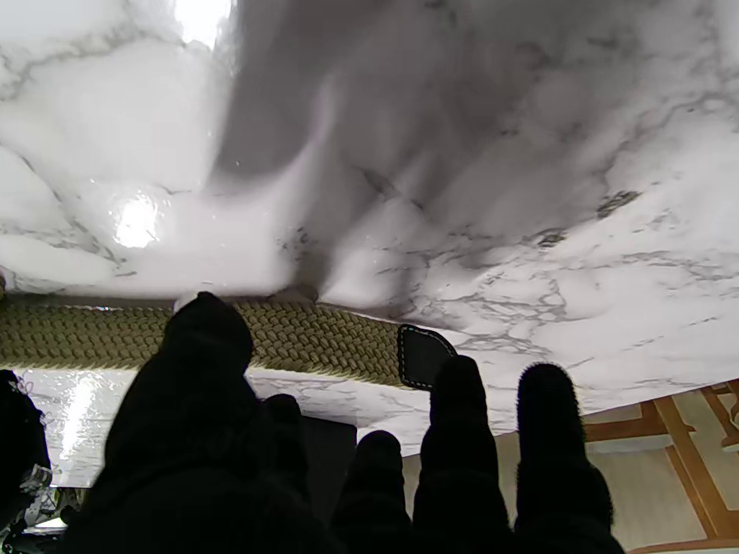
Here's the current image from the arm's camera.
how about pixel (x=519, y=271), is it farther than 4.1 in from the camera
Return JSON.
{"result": true}

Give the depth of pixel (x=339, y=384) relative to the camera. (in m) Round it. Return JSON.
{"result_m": 0.30}

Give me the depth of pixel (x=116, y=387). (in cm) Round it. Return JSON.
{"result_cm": 29}

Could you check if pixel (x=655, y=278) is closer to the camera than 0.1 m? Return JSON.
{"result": false}

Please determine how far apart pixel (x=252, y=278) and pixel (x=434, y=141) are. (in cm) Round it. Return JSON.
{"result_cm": 10}

